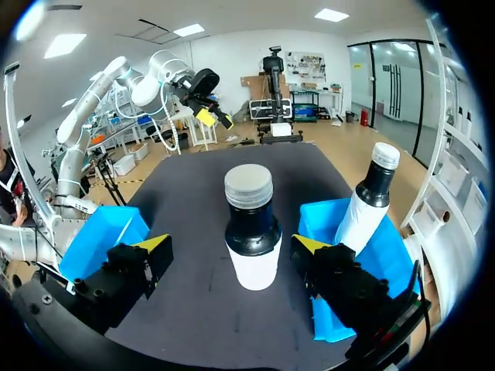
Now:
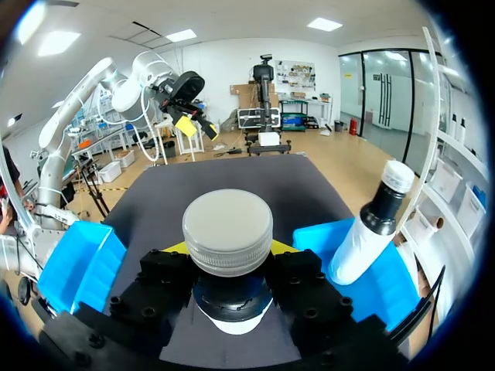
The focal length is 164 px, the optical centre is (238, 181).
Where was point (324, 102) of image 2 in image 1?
[335, 93]
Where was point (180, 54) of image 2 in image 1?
[189, 48]
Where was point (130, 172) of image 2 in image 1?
[144, 165]
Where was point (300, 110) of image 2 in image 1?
[311, 101]
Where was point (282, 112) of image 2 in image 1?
[294, 103]
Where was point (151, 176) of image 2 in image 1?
[170, 165]
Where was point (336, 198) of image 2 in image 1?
[342, 182]
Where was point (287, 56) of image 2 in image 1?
[296, 47]
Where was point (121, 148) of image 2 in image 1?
[134, 142]
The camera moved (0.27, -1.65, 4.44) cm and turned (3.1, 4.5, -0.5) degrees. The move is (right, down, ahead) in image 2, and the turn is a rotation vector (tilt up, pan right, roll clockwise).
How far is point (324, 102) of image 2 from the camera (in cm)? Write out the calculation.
Match in image 1: (335, 93)
Lens distortion: too large to triangulate
Estimated depth ≈ 353.9 cm
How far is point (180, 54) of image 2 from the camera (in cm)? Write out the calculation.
Match in image 1: (189, 48)
Lens distortion: too large to triangulate
Estimated depth ≈ 305.3 cm
